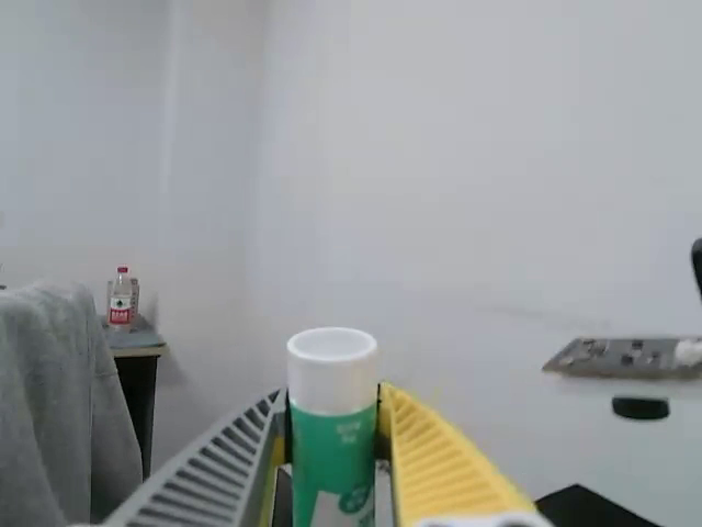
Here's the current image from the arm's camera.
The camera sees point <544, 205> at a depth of 66.7 cm.
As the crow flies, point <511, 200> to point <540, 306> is 15.2 cm.
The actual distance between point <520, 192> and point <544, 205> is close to 4.1 cm.
